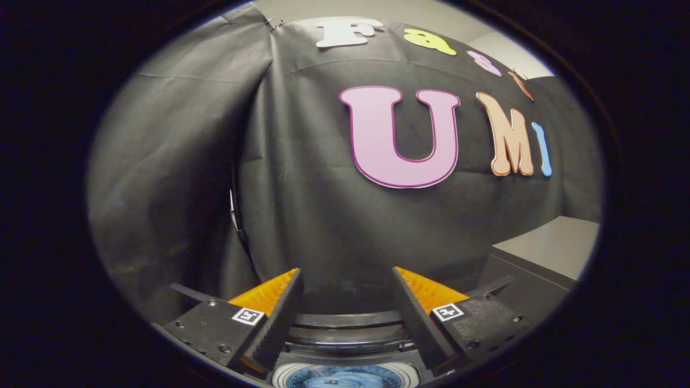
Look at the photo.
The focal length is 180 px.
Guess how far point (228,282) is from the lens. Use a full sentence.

Looking through the camera, point (228,282) is about 26.4 centimeters away.

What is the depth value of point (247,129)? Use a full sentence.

The distance between the camera and point (247,129) comes out to 30.5 centimeters.

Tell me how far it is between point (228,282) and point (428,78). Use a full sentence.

The vector from point (228,282) to point (428,78) has a length of 72.8 centimeters.

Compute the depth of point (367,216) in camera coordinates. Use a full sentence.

The camera sees point (367,216) at a depth of 36.6 centimeters.

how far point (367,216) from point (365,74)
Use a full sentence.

Between point (367,216) and point (365,74), the distance is 39.4 centimeters.

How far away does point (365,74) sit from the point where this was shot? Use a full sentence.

The distance between the lens and point (365,74) is 32.2 centimeters.

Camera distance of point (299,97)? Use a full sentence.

From where the picture was taken, point (299,97) is about 33.3 centimeters away.

